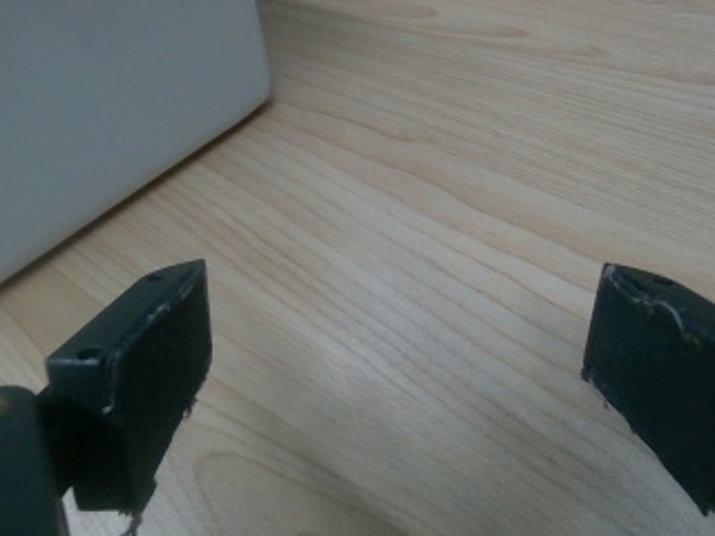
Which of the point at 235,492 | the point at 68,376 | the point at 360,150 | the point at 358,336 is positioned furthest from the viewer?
the point at 360,150

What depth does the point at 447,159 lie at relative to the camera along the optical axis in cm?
17.9

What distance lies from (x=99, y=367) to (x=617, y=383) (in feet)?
0.27

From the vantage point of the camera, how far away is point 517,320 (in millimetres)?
135

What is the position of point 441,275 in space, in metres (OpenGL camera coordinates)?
(0.025, -0.002, -0.148)

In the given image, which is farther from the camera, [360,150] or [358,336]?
[360,150]

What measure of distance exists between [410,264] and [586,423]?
0.06m

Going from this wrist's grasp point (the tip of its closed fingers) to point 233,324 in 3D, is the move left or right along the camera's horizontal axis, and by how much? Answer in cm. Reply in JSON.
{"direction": "left", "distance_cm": 4.4}

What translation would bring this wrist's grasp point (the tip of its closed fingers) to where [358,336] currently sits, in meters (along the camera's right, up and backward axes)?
(-0.007, -0.013, -0.025)

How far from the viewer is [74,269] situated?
16.4 centimetres

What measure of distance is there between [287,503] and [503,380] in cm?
6.1

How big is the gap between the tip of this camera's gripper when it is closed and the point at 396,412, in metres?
0.03

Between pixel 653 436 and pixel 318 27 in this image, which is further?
pixel 318 27

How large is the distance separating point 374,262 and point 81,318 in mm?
93

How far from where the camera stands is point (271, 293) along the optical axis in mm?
149

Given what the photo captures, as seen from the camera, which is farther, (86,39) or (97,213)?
(97,213)

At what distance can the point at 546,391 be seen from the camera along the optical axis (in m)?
0.12

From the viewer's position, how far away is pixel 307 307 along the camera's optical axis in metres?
0.14

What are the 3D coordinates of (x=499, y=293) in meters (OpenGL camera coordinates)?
(0.041, -0.007, -0.142)

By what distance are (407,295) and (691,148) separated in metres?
0.12

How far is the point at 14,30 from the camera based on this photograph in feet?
0.41

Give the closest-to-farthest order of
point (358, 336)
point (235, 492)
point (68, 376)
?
point (68, 376) → point (235, 492) → point (358, 336)

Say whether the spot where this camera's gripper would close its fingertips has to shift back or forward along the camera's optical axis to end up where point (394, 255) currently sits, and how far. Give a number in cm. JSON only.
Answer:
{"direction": "forward", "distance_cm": 4.1}

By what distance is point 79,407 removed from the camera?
6.2 cm

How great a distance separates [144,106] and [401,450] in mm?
136

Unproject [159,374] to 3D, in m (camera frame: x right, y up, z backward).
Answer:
(-0.030, -0.016, -0.074)

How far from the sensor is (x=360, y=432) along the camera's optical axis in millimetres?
120
